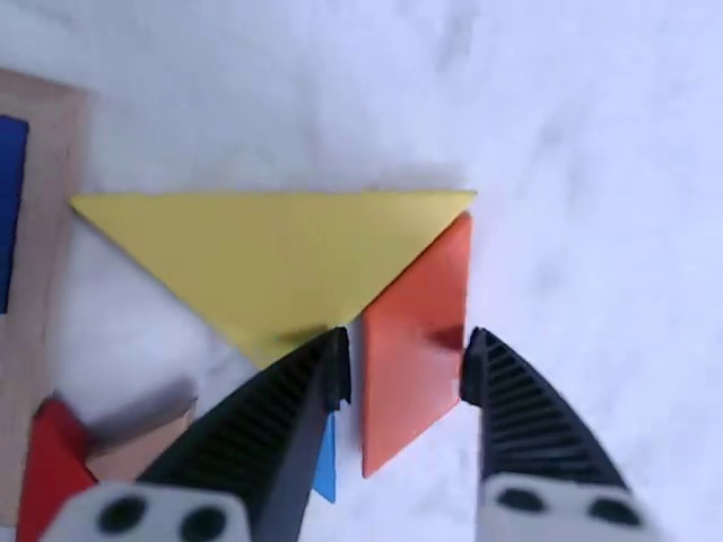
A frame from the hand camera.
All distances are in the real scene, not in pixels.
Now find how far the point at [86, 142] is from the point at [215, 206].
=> Approx. 3.5 cm.
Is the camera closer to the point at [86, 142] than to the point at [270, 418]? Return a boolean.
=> False
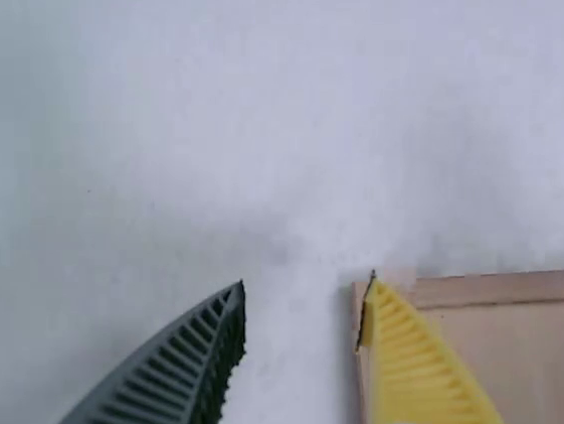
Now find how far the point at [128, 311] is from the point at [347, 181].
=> Approx. 8.6 cm.
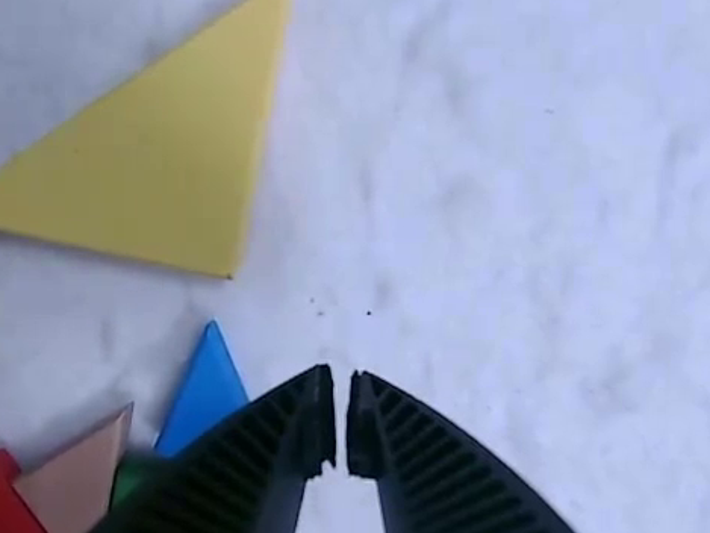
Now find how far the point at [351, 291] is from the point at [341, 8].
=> Approx. 6.5 cm.
